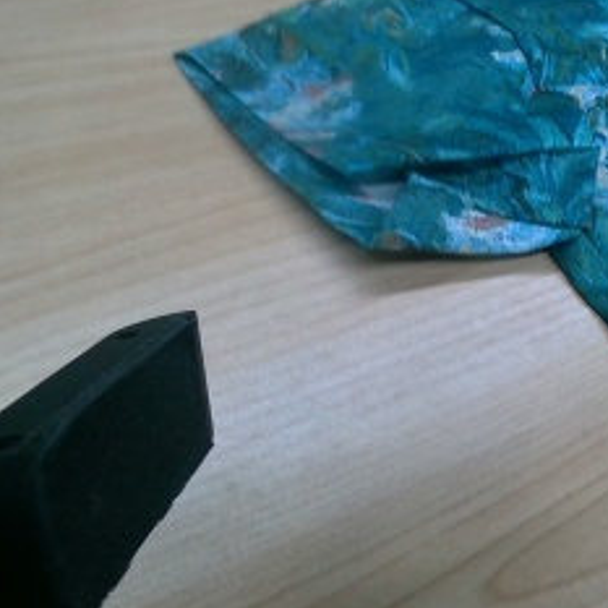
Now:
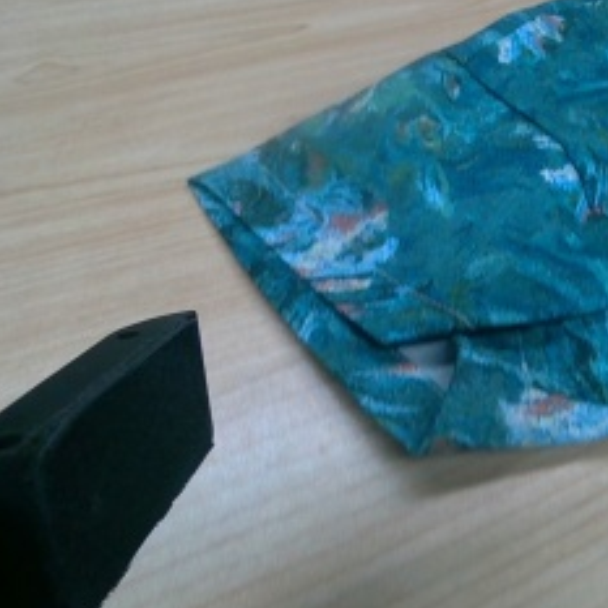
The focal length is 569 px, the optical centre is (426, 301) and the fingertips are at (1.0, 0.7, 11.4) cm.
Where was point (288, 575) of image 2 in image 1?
[256, 346]
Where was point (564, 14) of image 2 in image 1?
out of view
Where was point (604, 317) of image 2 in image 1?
[538, 158]
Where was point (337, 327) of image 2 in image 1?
[305, 167]
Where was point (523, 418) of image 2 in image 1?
[462, 228]
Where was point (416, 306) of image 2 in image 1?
[374, 147]
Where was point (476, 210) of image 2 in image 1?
[432, 84]
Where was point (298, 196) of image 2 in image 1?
[273, 69]
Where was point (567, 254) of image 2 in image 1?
[511, 116]
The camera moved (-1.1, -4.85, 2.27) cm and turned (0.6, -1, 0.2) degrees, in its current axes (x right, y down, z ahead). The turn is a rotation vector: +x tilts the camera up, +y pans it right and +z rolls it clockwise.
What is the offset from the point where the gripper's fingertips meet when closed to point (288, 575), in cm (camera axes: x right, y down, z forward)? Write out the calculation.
In image 1: (256, 346)
Lens distortion: small
Corrected for the turn = (256, 346) rotated by (-0.6, 1, -0.2) degrees = (267, 352)
Disparity in y = 352 - 575 = -223 px
Pixels from centre = 352 - 301 = 51 px
Depth = (focal length * move down - pixels from centre * move ahead) / disparity = (569 * (-4.85) - 51 * 2.27) / (-223) = (-2759.65 - 115.77) / (-223) = -2875.42 / (-223) = 12.9 cm
Right of the camera = (x - centre x) * depth / focal length = (288 - 426) * 12.9 / 569 = -3.1 cm
Down from the camera = (y - centre y) * depth / focal length = (575 - 301) * 12.9 / 569 = 6.2 cm
Offset = (right, down, depth) - fingertips = (-3.1, 6.2, 12.9) - (1.0, 0.7, 11.4) = (-4.1, 5.5, 1.5) cm
Would the fingertips close on that exact spot? no
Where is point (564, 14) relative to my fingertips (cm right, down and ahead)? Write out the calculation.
In image 1: out of view, so can't triangulate
Estimated depth ≈ 24.7 cm
Right of the camera ≈ 6.1 cm
Down from the camera ≈ -12.6 cm
Offset = (right, down, depth) - fingertips = (6.1, -12.6, 24.7) - (1.0, 0.7, 11.4) = (5.1, -13.3, 13.3) cm
Would the fingertips close on that exact spot? no
